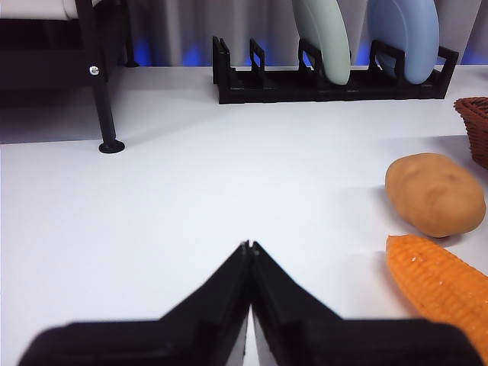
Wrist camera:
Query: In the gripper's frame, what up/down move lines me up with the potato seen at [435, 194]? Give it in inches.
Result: Down 1in
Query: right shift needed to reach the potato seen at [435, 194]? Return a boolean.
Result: True
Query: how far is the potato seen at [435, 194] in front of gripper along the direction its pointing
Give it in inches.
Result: 5in
